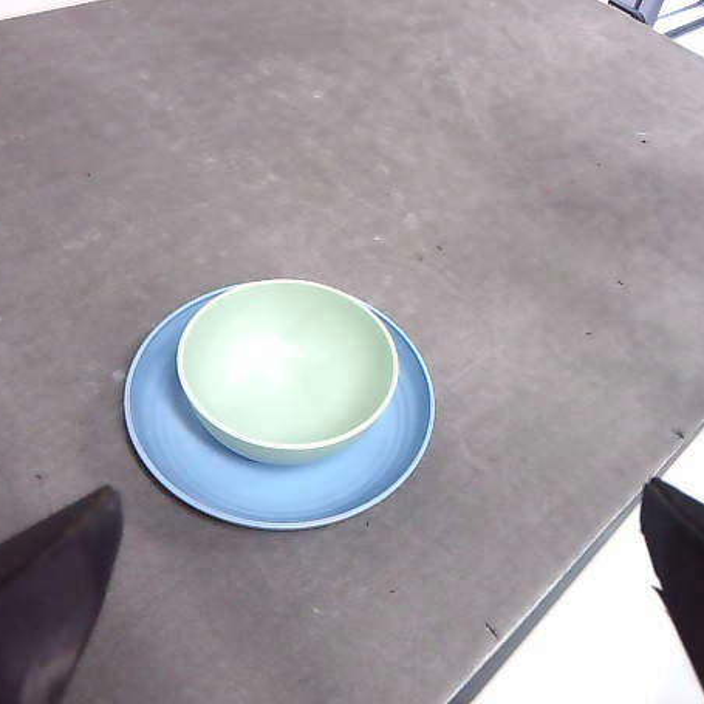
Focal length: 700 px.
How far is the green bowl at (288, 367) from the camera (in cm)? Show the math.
Physical span ~ 13.9 cm
Opposite edges: (199, 419), (373, 315)
Span in pixels = sqrt((373 - 199)**2 + (419 - 315)**2) = 203 px
Distance = focal length * physical span / span in pixels = 700 * 13.9 / 203 = 47.9 cm
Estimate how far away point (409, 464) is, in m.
0.45
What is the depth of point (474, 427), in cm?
49.8
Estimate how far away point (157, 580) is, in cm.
39.3
